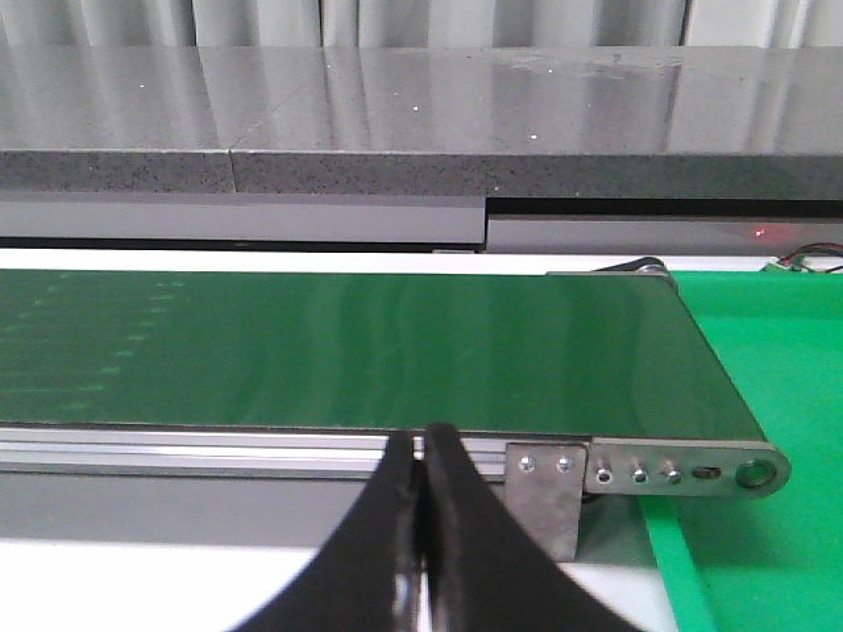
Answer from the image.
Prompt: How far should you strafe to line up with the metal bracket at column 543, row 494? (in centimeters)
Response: 5.1cm right

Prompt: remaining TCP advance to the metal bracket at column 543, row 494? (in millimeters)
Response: Around 138mm

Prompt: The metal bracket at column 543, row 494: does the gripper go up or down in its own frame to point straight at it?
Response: Down

